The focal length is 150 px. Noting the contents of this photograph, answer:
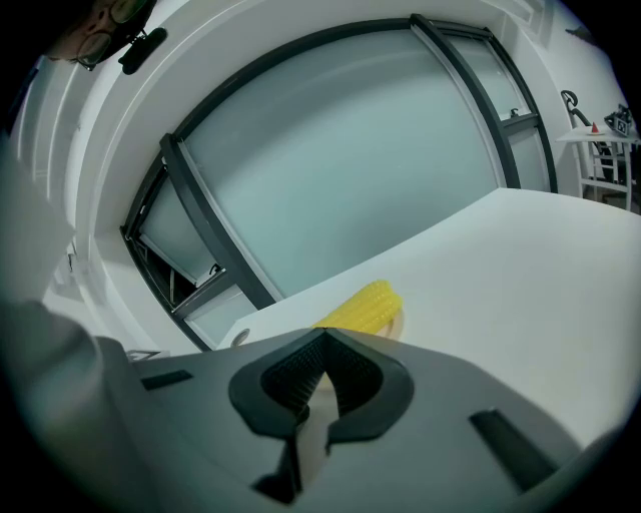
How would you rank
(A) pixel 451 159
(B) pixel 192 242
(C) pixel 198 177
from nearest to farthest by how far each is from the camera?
(A) pixel 451 159 → (C) pixel 198 177 → (B) pixel 192 242

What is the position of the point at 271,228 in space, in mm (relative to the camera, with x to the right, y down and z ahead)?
(-238, -117, 680)

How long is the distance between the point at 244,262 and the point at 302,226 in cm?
34.4

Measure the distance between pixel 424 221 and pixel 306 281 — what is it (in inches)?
25.43

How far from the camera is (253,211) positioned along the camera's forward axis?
2.153 feet

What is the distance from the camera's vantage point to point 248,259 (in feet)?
2.371

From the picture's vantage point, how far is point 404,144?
52.6 centimetres

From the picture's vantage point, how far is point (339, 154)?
0.561 m

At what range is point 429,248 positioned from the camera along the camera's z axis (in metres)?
0.241

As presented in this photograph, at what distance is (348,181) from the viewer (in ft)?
1.957

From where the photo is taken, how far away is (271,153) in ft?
1.861

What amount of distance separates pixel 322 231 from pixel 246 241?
37.8cm

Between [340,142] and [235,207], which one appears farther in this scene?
[235,207]

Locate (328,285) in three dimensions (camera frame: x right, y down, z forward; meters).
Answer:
(0.011, 0.068, 0.329)

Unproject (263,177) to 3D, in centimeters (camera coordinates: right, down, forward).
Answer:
(-26.1, -33.6, 60.4)

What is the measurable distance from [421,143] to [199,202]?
3.440 ft

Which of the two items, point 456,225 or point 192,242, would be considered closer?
point 456,225

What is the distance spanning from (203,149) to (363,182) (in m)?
0.801

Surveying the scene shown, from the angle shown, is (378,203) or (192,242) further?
(192,242)

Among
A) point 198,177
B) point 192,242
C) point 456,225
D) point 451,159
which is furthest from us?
point 192,242

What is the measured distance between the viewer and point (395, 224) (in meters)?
0.647

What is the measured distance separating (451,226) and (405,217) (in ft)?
1.349

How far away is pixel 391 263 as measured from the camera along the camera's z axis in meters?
0.274
